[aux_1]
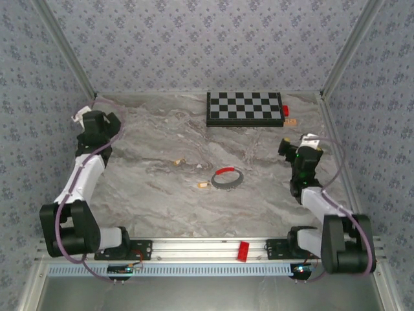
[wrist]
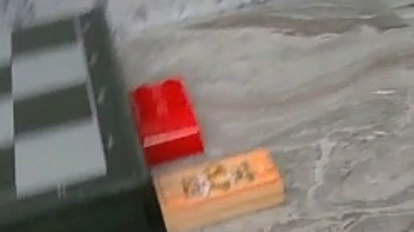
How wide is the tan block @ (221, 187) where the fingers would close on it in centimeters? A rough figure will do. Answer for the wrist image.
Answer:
Approximately 3 centimeters
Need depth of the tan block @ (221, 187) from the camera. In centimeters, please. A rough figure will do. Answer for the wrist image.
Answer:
Approximately 32 centimeters
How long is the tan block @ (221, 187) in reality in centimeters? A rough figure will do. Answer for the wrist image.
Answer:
Approximately 6 centimeters
